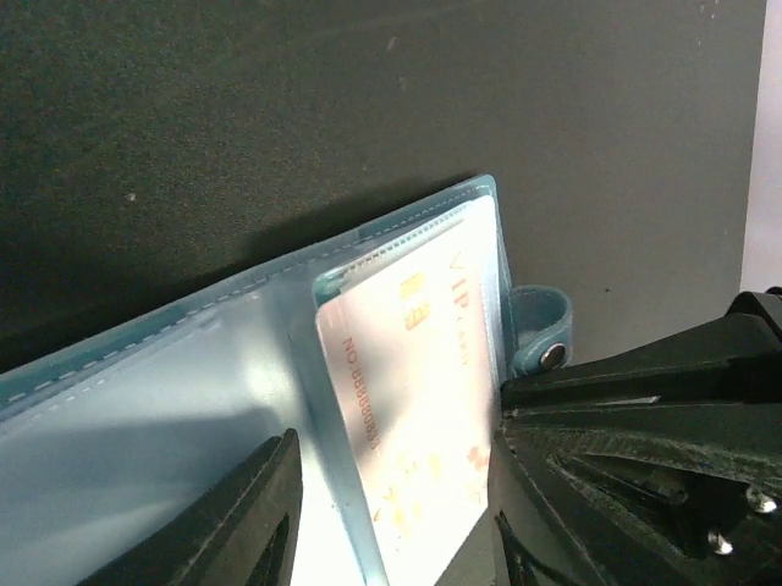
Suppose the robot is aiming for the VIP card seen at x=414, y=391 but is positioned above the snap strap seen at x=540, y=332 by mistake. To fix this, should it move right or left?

Left

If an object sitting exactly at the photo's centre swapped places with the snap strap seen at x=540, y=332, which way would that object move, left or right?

Right

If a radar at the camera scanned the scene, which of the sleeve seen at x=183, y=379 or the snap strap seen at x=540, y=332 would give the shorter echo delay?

The sleeve

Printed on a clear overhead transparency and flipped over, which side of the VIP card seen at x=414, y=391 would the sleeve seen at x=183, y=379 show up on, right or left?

Right

